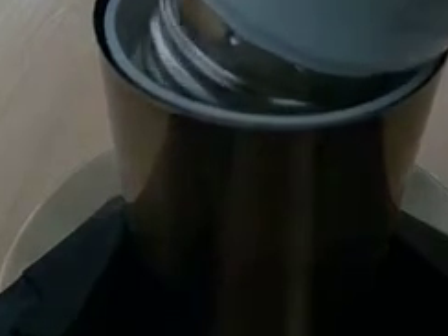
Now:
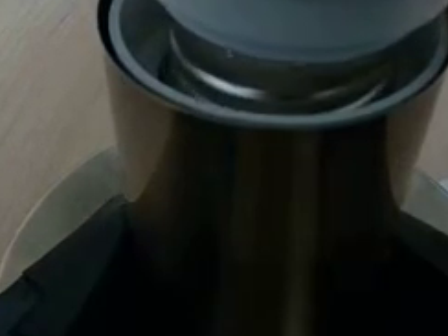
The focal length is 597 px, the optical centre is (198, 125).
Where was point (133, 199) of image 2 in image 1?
on the gripper
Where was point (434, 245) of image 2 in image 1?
on the gripper
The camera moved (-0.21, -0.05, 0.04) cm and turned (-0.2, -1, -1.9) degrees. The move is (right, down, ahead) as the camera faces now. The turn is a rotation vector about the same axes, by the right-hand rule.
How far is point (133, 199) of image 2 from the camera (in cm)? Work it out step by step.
Match in image 1: it moves with the camera, so can't triangulate
Depth: about 8.2 cm
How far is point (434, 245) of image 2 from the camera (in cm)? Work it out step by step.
Match in image 1: it moves with the camera, so can't triangulate
Depth: about 8.4 cm
